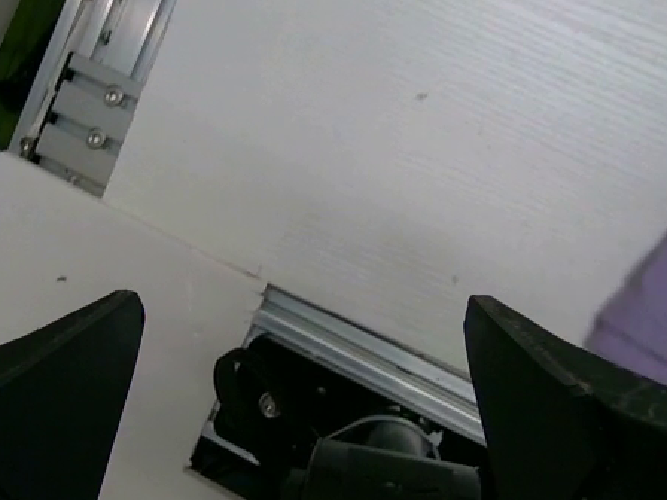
Please report the distance between the lens and point (401, 151). Give it in centimetres. Answer: approx. 32.9 cm
Which is at less depth: point (588, 15) or point (581, 374)? Answer: point (581, 374)
Distance from camera: which is greater, point (233, 484) or point (582, 93)? Answer: point (233, 484)
Point (393, 372) is how far from the camera (centimetres)? Answer: approx. 34.2 cm
